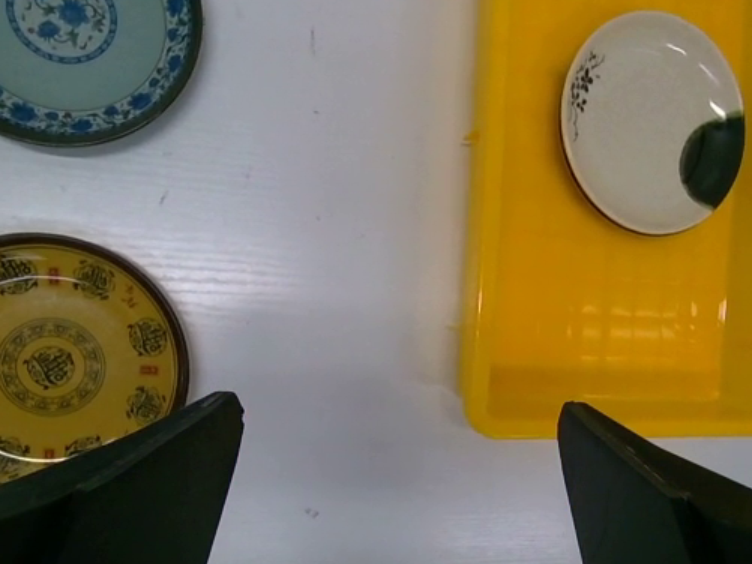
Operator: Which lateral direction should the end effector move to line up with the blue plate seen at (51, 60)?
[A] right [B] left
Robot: [B] left
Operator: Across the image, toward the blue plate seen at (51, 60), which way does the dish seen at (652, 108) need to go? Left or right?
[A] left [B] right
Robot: [A] left
